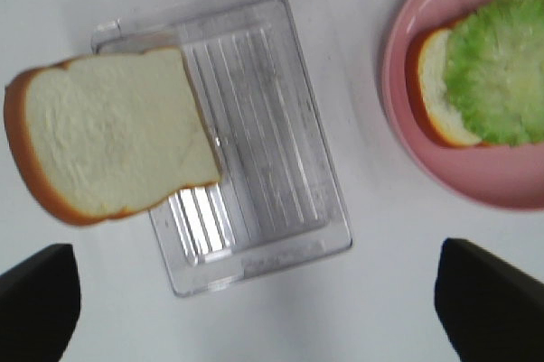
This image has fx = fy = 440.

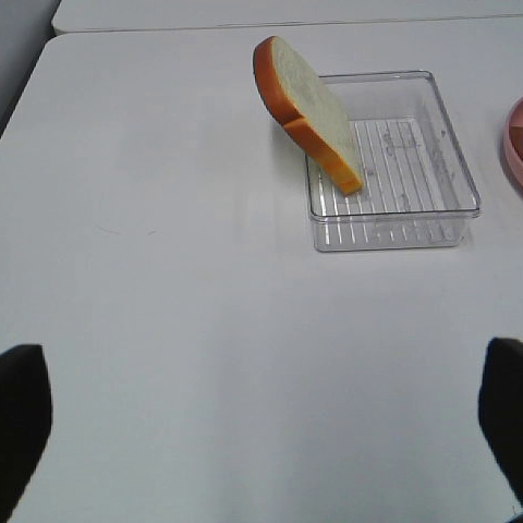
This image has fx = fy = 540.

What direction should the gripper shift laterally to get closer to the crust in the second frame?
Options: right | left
right
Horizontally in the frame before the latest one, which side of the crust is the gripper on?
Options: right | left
right
